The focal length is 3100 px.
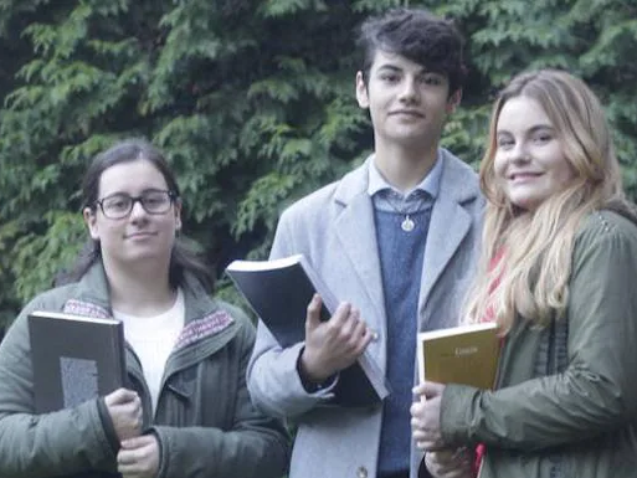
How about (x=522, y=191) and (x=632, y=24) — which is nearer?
(x=522, y=191)

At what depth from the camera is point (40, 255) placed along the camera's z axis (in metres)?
13.4

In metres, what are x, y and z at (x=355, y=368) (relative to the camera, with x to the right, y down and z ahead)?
(0.09, 0.32, 7.70)

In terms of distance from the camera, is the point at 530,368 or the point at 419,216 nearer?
the point at 530,368

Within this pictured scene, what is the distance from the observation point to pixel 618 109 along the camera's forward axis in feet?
40.2

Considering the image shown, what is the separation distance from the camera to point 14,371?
8.17 m

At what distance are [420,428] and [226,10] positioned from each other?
6469mm

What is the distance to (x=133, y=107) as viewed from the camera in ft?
45.4

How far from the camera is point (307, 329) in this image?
7.57 m

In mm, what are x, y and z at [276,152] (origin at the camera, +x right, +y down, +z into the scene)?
(-178, -367, 13062)

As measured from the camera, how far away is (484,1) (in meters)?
12.7

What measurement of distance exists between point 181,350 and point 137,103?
5667 millimetres

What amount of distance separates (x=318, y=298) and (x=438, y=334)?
0.67 metres

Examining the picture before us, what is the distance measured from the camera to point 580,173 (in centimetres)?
701

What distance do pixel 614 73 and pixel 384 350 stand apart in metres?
4.91

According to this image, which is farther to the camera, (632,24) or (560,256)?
(632,24)

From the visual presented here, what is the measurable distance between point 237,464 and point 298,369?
1.92 feet

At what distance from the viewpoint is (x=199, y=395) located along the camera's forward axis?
822 centimetres

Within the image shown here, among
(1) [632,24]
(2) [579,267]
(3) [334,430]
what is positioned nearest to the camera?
(2) [579,267]

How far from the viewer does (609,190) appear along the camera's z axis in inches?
275

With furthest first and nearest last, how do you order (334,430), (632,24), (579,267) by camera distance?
1. (632,24)
2. (334,430)
3. (579,267)

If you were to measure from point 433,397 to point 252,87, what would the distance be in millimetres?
6325

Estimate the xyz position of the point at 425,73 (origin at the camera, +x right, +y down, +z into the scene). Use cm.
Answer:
(28, -44, 817)
